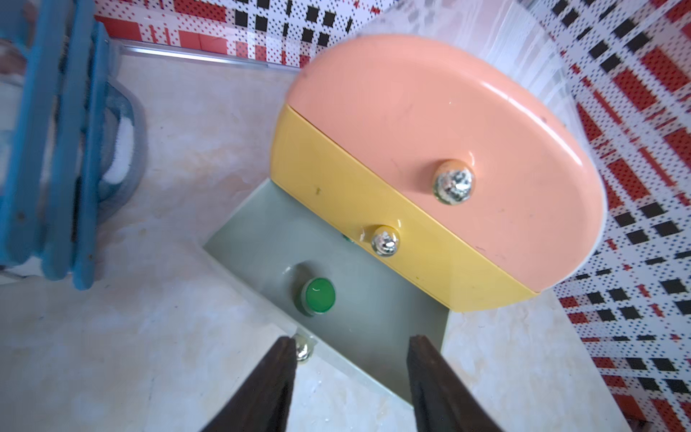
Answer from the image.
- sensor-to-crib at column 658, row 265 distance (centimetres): no crib visible
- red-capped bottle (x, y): not visible
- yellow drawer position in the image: column 337, row 179
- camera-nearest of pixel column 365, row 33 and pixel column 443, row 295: pixel column 365, row 33
